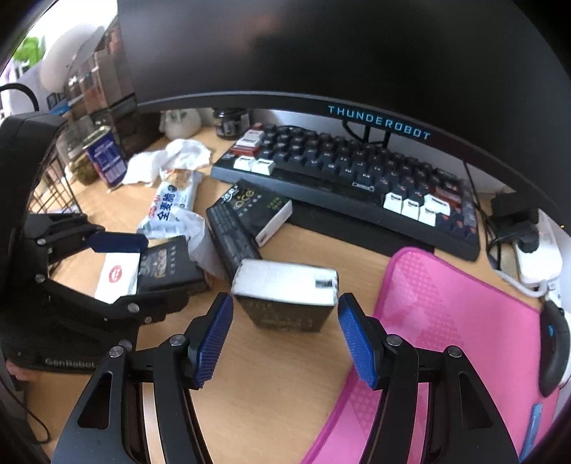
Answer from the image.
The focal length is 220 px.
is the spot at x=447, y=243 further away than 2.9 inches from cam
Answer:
Yes
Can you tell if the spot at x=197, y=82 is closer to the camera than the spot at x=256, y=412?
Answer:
No
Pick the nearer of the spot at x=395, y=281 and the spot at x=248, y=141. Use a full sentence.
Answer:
Between the spot at x=395, y=281 and the spot at x=248, y=141, the lens is nearest to the spot at x=395, y=281.
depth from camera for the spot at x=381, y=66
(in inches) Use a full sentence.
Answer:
The spot at x=381, y=66 lies at roughly 3.7 inches from the camera.
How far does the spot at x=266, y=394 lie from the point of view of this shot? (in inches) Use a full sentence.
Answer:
Along the camera's viewing axis, the spot at x=266, y=394 is 4.6 inches out.
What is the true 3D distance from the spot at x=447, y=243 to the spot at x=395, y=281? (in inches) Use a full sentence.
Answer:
The estimated distance from the spot at x=395, y=281 to the spot at x=447, y=243 is 2.9 inches.
